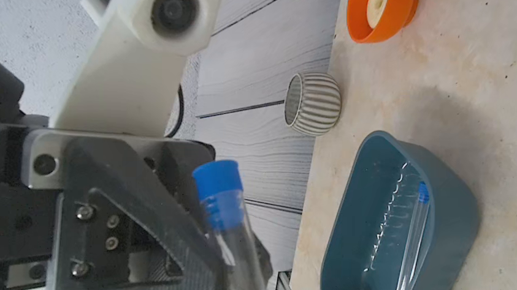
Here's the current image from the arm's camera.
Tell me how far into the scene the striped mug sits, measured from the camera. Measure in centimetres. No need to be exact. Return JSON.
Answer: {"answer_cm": 63}
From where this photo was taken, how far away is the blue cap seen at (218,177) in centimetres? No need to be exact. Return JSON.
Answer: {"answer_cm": 14}
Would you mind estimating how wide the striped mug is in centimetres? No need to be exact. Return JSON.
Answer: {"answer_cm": 9}
